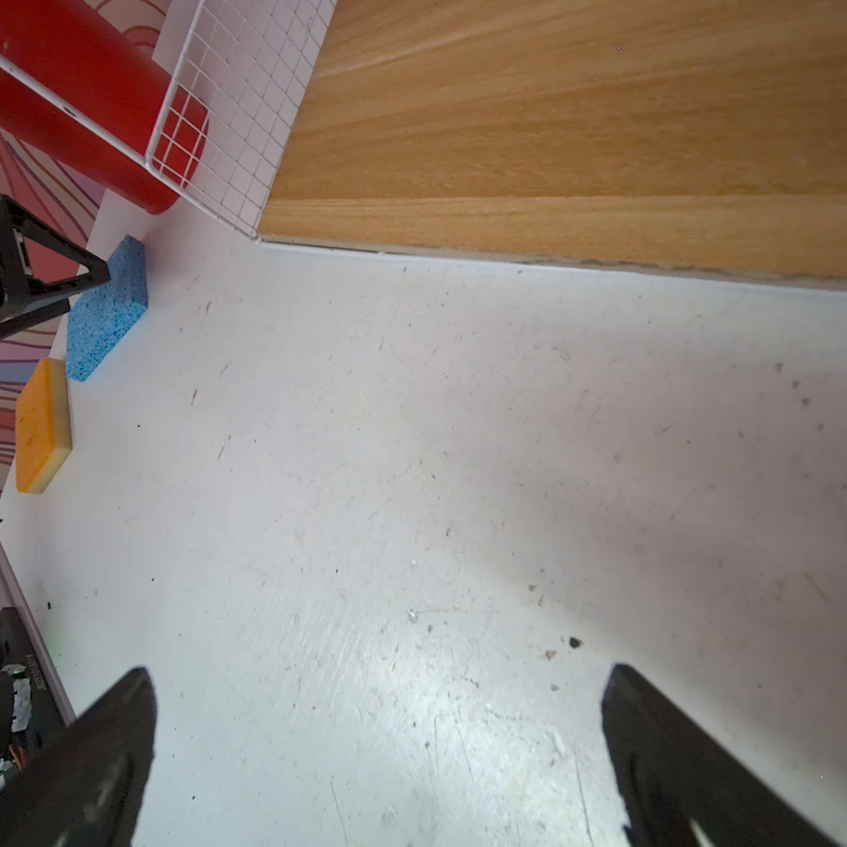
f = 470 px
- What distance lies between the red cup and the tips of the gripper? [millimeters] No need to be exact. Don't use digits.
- Four hundred thirty-one millimetres
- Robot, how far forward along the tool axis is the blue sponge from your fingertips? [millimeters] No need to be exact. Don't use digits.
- Three hundred sixty-two millimetres
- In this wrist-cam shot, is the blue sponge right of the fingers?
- No
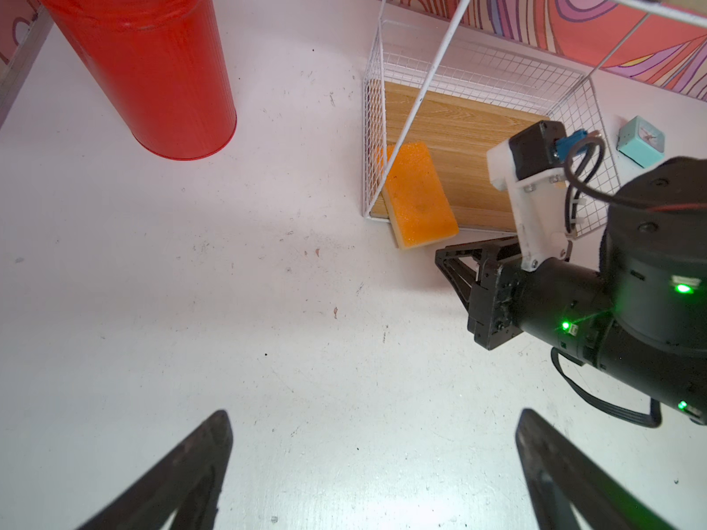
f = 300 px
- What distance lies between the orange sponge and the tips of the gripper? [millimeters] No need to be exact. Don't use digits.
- Two hundred fifty-seven millimetres
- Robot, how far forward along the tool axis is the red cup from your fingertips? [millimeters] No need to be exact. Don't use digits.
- One hundred eighty-seven millimetres
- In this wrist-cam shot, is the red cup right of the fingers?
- No
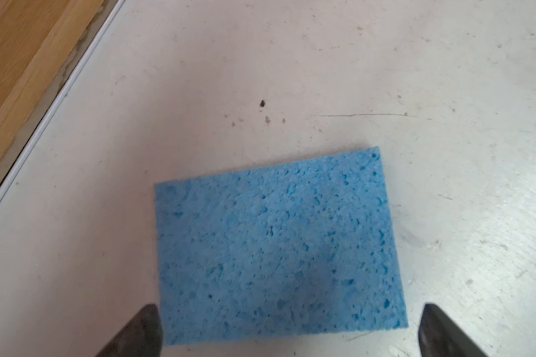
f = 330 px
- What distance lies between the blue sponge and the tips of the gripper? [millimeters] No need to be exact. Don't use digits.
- Seventy-three millimetres
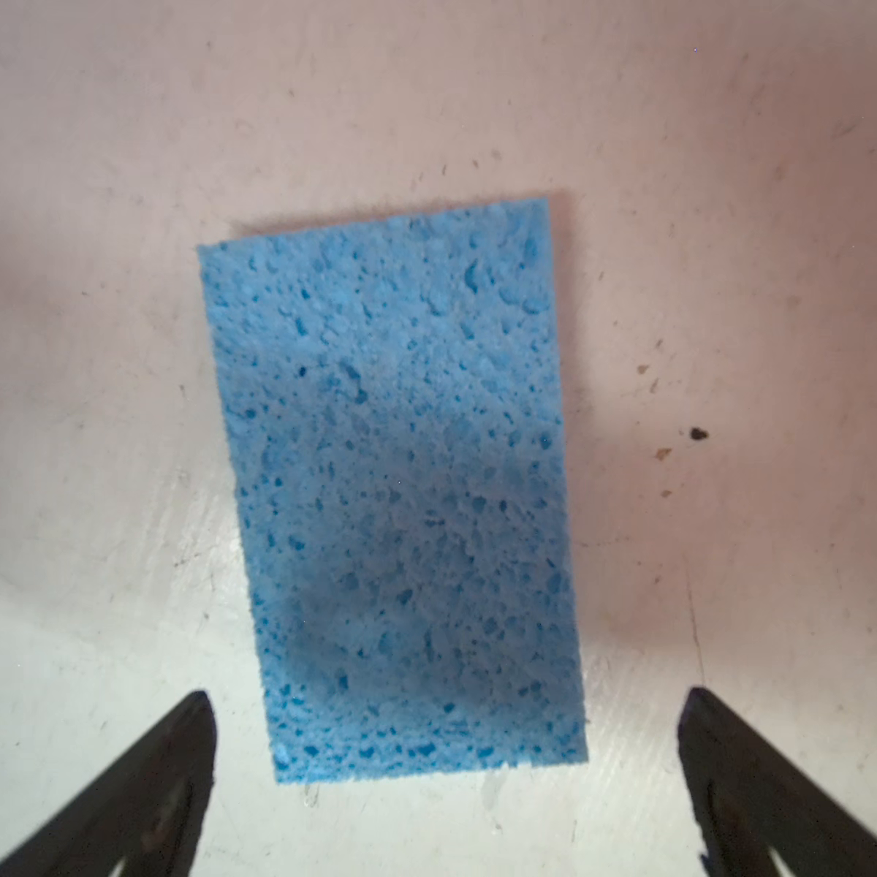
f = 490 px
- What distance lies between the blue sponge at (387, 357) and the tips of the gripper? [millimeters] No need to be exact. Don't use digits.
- Seventy millimetres
